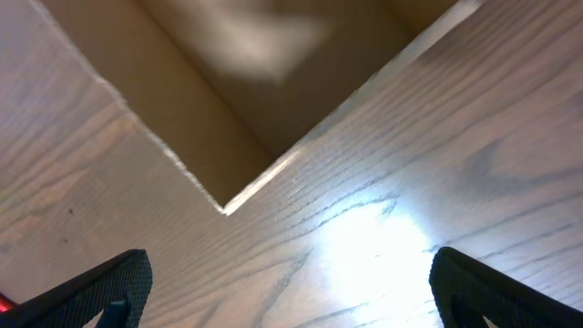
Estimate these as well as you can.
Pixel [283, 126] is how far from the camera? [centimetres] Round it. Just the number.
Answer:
23
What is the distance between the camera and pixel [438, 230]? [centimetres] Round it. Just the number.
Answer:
22
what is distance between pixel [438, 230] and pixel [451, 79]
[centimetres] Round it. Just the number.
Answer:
11
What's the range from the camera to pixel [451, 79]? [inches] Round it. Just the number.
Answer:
8
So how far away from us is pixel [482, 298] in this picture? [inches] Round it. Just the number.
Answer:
3
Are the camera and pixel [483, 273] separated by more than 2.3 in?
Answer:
Yes
